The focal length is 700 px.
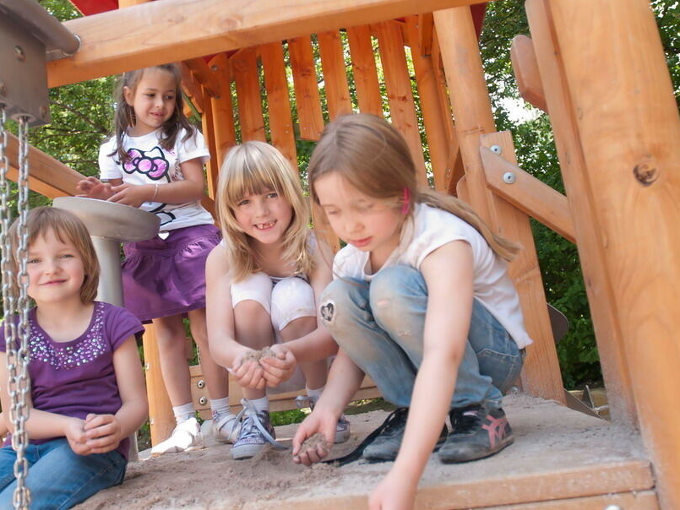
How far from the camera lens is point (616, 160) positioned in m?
1.37

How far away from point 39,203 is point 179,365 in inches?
302

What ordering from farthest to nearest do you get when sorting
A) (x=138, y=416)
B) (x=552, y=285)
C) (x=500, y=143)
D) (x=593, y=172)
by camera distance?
(x=552, y=285)
(x=500, y=143)
(x=138, y=416)
(x=593, y=172)

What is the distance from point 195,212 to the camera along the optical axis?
9.19 ft

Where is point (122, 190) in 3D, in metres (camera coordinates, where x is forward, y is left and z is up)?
(2.38, 0.75, 0.22)

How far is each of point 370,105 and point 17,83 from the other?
3.29 metres

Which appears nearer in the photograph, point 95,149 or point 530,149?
point 530,149

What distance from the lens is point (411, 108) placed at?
452 centimetres

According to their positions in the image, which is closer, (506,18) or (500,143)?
(500,143)

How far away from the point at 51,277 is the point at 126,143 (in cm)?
109

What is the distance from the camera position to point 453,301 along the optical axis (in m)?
1.38

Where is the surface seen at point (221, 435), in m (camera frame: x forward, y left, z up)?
(2.38, 0.40, -0.62)

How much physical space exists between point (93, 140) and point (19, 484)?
31.8 feet

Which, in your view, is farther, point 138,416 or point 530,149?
point 530,149

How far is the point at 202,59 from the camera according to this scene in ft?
15.0

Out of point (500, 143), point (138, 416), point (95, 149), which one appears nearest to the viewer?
point (138, 416)

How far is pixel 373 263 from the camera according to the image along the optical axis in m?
1.77

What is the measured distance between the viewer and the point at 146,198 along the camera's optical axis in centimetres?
247

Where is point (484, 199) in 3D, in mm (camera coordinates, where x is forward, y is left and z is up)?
(2690, -551, 212)

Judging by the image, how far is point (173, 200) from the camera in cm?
263

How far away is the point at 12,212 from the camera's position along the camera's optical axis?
9.94 meters

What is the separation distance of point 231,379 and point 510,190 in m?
1.63

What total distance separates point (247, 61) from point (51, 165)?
2.44m
